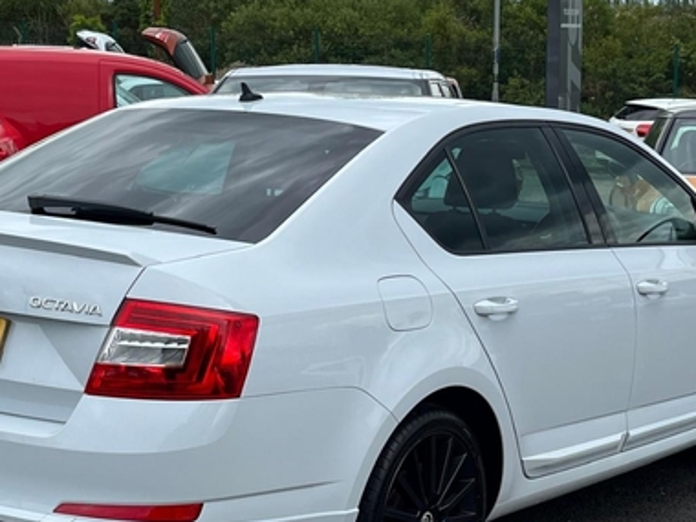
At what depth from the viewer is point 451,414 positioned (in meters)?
4.08

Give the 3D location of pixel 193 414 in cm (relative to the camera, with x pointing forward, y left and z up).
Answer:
(334, 37, -37)

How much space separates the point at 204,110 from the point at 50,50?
764 centimetres

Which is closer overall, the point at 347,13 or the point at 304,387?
the point at 304,387

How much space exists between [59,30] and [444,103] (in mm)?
39096

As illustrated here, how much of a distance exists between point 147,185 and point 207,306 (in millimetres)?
836

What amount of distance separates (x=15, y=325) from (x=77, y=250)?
9.7 inches

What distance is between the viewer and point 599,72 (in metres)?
32.6

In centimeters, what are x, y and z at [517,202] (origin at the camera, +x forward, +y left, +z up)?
(464, -56, 19)

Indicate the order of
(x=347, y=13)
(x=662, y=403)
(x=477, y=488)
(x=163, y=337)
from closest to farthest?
(x=163, y=337), (x=477, y=488), (x=662, y=403), (x=347, y=13)

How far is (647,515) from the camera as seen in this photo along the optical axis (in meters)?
5.39

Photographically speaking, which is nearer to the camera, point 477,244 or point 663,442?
point 477,244

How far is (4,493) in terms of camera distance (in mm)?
3421

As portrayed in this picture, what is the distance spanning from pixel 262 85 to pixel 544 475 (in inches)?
290

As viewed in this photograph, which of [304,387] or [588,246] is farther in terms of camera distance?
[588,246]

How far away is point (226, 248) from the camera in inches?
144

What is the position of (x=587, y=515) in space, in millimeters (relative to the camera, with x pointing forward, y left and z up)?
(5368, -910, -971)

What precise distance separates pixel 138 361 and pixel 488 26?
39.4 metres

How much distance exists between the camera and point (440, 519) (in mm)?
4077

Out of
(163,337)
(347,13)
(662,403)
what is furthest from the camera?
(347,13)

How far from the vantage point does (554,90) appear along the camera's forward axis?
16394 mm

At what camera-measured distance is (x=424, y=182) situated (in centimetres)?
422

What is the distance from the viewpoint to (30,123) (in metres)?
11.6
